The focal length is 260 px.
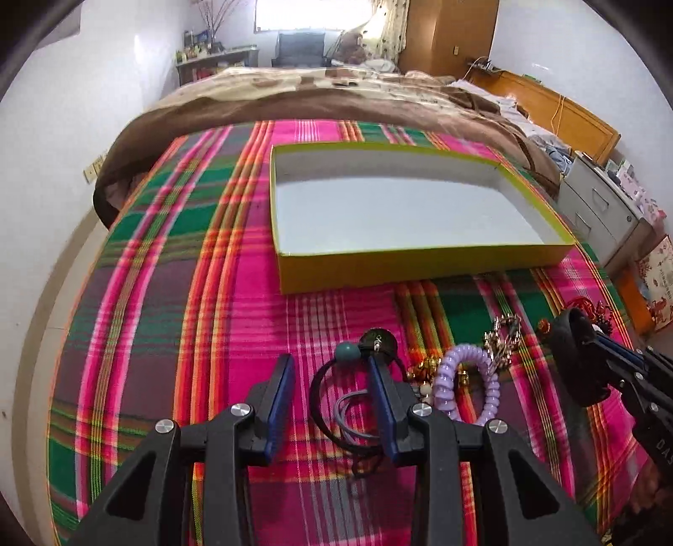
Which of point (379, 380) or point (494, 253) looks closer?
point (379, 380)

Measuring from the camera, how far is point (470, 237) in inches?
7.72

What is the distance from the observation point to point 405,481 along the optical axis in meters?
0.10

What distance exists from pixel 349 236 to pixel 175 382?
147mm

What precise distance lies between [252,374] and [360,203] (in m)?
0.16

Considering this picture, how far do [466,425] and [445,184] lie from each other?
25.1 cm

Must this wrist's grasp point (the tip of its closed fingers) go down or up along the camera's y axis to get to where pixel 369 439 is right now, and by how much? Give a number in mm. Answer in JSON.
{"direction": "down", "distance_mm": 34}

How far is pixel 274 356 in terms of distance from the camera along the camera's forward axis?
129 mm

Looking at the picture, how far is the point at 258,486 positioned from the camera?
90 mm

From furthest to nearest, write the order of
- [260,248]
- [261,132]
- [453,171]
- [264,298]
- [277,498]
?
[261,132], [453,171], [260,248], [264,298], [277,498]

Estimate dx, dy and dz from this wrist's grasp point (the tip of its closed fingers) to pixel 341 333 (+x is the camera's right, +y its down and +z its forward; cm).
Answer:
(0.5, -1.3, 0.9)

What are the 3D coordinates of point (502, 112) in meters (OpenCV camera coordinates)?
(0.981, -1.050, 0.971)

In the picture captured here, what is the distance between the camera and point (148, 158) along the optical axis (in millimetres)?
499

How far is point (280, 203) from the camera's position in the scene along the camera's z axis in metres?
0.20

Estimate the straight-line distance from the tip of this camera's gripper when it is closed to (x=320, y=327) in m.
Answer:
0.02

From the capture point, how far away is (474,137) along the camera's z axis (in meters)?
0.66

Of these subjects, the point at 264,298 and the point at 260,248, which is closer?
the point at 264,298

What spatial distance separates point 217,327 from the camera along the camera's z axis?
13.4cm

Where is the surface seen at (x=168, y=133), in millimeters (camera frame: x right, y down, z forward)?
(-438, -427, 485)

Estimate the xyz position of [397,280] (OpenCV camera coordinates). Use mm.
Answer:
(40, -8, 157)

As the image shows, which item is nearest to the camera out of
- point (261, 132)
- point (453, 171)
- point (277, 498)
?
point (277, 498)

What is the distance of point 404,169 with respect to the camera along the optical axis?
0.24 m

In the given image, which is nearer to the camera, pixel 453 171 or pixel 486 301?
pixel 486 301

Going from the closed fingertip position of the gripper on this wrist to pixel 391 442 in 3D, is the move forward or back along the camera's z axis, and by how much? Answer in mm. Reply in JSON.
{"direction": "back", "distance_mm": 61}

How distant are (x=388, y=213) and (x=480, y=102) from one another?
1422 millimetres

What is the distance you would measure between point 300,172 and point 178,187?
0.420ft

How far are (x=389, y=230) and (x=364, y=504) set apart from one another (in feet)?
0.58
